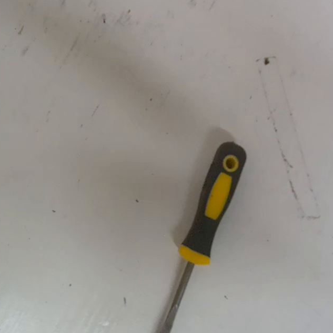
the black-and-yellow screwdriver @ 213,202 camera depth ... 175 millimetres
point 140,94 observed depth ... 192 millimetres
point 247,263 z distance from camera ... 186 millimetres
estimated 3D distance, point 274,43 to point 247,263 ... 118 millimetres
